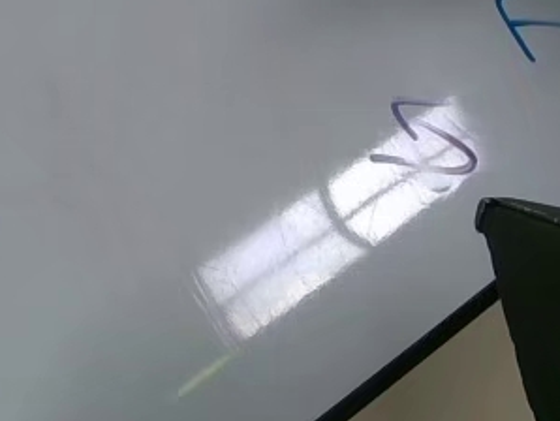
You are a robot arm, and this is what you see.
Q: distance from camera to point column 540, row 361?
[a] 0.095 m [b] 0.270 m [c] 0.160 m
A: a
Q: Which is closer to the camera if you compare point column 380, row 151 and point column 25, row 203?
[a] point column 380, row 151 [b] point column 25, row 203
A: b
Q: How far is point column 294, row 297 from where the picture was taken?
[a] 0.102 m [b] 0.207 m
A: b
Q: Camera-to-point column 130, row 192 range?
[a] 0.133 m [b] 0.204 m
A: b
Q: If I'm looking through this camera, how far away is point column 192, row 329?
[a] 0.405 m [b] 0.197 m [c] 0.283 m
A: b
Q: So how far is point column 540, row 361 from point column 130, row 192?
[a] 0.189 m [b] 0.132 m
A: b
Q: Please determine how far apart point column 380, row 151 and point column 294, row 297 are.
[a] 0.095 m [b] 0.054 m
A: b
